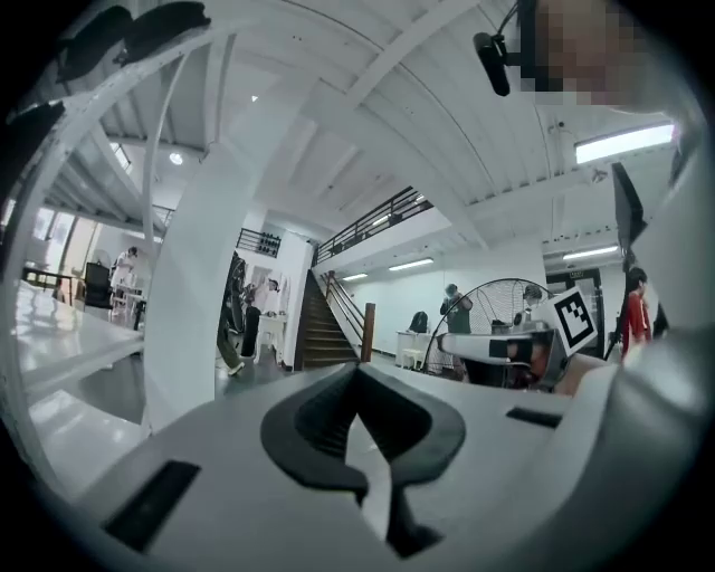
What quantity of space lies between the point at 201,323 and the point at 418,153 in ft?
6.891

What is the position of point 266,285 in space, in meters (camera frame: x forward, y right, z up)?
(2.944, -1.668, -0.039)

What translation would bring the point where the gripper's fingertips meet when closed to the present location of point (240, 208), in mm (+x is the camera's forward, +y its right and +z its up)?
(430, -446, 341)

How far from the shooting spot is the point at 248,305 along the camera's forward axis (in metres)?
2.694

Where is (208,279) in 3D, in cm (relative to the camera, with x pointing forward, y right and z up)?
(45.7, -49.1, 1.2)

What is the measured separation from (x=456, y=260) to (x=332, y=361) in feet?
10.754

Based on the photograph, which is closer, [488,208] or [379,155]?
[379,155]

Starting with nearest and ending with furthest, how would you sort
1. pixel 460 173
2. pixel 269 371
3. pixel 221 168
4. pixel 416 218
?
pixel 221 168, pixel 460 173, pixel 269 371, pixel 416 218

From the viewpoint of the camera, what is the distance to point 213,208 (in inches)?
18.26

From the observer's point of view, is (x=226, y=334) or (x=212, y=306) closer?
(x=212, y=306)

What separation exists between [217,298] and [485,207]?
9.208 feet

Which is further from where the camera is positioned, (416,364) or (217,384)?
(416,364)

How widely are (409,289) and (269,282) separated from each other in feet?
10.786

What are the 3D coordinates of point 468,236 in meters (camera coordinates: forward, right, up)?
(2.778, 2.152, 0.896)

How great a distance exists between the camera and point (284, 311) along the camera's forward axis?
9.243ft

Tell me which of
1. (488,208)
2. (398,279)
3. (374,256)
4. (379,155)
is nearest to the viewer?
(379,155)

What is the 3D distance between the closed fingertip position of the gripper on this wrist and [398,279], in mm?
4655

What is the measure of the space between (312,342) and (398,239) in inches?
102.33

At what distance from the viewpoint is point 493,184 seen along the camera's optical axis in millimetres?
1530

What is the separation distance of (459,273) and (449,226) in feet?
4.722

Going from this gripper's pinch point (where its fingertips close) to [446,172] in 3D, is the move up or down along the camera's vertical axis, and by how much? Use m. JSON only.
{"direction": "up", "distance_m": 1.319}

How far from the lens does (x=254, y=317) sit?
8.749ft

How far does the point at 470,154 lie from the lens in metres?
1.257

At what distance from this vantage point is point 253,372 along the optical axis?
2001 mm

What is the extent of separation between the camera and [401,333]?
11.459 feet

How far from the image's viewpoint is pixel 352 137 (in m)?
1.125

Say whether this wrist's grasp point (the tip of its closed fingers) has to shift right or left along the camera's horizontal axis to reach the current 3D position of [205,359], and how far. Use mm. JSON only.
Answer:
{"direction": "left", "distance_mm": 542}
